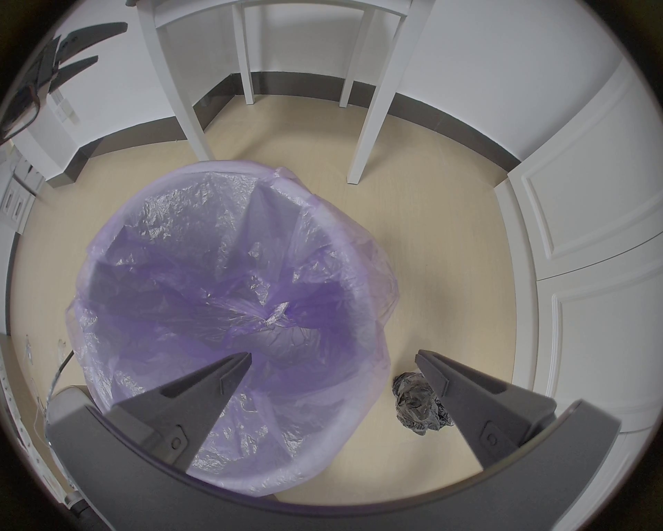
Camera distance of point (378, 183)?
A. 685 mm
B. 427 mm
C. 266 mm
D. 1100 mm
B

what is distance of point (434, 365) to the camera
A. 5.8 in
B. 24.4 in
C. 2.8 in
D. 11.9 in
C

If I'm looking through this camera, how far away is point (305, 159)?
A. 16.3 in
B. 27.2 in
A

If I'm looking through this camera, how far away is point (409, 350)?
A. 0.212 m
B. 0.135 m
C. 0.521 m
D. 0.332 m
D

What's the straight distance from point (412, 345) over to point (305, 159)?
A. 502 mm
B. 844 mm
A

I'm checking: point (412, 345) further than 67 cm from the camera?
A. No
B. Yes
A

